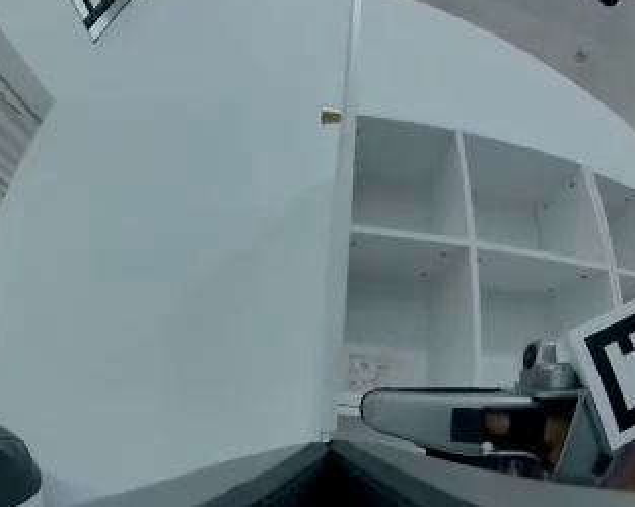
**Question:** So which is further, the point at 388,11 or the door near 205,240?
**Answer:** The point at 388,11

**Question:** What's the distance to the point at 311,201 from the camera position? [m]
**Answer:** 0.881 m

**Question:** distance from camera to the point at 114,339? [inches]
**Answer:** 28.6 in

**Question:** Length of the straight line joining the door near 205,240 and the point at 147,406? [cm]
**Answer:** 47.3 cm

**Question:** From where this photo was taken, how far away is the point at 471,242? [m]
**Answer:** 0.582 m

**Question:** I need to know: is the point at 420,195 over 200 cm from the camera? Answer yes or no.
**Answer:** No

